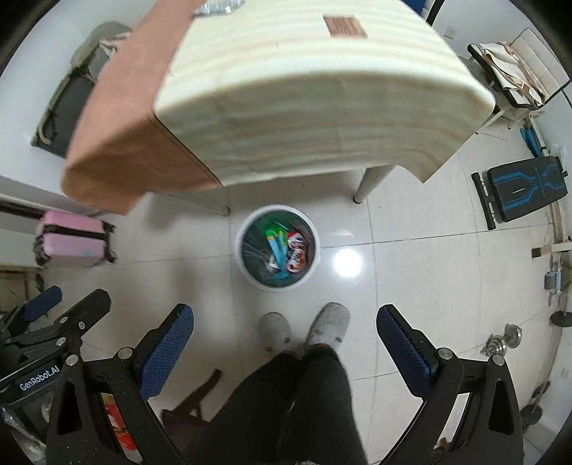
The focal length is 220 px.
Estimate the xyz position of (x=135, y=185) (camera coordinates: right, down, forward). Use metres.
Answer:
(-0.319, -0.124, 0.383)

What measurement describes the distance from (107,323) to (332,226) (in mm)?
1545

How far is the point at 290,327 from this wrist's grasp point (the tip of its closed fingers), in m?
0.84

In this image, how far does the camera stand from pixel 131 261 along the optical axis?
3.453 ft

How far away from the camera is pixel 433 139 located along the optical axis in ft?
0.93

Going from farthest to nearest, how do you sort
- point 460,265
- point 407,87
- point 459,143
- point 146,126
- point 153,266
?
1. point 153,266
2. point 460,265
3. point 459,143
4. point 146,126
5. point 407,87

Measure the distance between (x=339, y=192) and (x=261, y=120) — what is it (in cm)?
69.3

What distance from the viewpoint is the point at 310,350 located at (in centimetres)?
74.0

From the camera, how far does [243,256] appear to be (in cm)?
69.9

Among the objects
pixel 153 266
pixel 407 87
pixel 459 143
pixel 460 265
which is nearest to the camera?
pixel 407 87

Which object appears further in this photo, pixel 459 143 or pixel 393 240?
pixel 393 240

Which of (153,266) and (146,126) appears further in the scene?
(153,266)

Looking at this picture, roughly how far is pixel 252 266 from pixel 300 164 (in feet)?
1.43

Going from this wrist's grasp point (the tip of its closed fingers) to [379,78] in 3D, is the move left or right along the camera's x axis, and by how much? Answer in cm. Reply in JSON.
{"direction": "right", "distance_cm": 10.7}

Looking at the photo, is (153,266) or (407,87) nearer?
(407,87)

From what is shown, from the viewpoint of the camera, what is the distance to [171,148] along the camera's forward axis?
29.3cm

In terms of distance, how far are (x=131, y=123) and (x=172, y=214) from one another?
876mm

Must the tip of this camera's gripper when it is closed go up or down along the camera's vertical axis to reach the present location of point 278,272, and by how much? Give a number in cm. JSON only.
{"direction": "down", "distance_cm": 6.9}

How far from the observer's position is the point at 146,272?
1030mm

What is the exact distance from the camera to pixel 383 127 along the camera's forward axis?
0.28 m

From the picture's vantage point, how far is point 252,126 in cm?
27.3

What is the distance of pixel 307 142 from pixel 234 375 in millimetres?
1049

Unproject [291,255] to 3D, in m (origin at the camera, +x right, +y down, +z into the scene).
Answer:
(0.026, 0.041, 0.768)

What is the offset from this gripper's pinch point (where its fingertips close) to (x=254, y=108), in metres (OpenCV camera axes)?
(-0.038, -0.205, 0.108)

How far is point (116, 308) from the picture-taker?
105.9 centimetres

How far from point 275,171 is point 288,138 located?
0.11 meters

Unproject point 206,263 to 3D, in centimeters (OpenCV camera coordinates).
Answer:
(-36.1, 9.2, 97.5)
